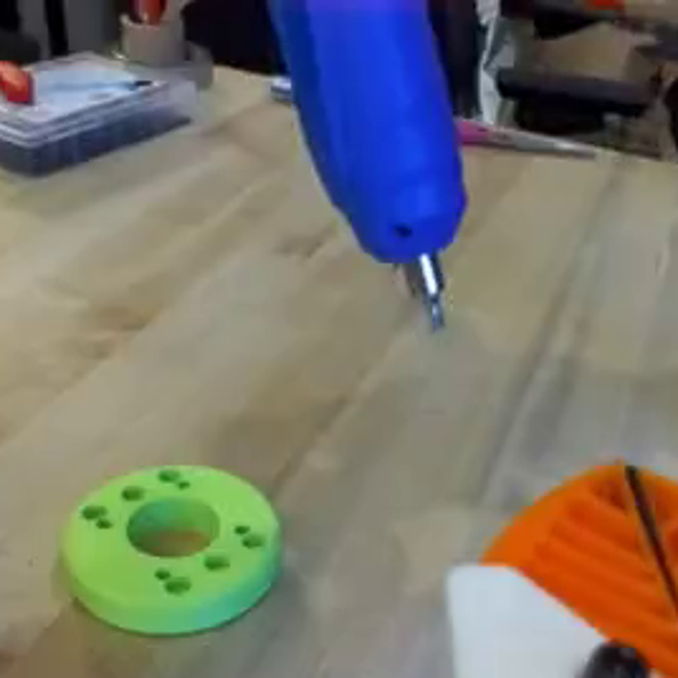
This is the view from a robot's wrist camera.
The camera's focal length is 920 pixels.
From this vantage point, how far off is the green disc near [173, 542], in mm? Approximately 399mm
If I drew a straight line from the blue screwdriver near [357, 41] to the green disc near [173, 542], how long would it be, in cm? Approximately 22.7cm
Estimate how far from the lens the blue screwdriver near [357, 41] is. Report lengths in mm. Approximately 253mm
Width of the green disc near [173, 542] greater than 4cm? Yes
